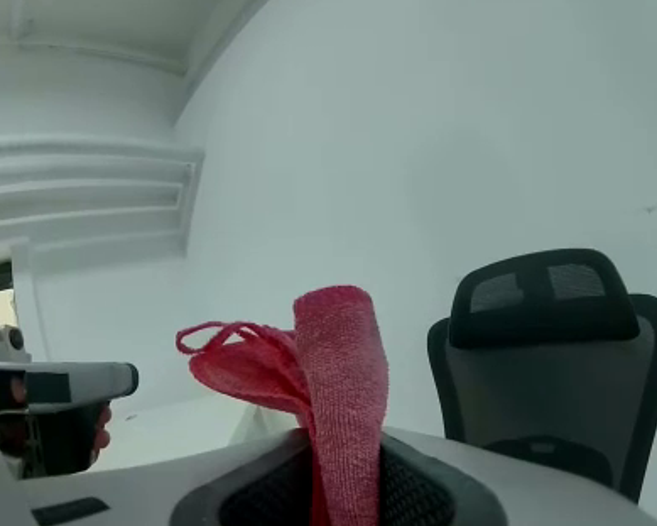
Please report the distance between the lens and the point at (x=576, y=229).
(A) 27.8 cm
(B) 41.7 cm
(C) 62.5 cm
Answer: B
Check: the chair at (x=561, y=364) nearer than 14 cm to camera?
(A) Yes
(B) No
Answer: B
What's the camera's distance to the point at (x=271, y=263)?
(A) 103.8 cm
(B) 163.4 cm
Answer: A
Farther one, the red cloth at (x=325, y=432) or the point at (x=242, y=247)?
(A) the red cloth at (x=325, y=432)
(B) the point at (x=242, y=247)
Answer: B
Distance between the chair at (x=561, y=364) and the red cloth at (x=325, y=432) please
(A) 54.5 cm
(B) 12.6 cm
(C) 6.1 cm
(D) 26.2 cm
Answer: A
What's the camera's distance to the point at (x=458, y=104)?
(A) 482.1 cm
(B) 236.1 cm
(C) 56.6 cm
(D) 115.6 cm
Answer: C
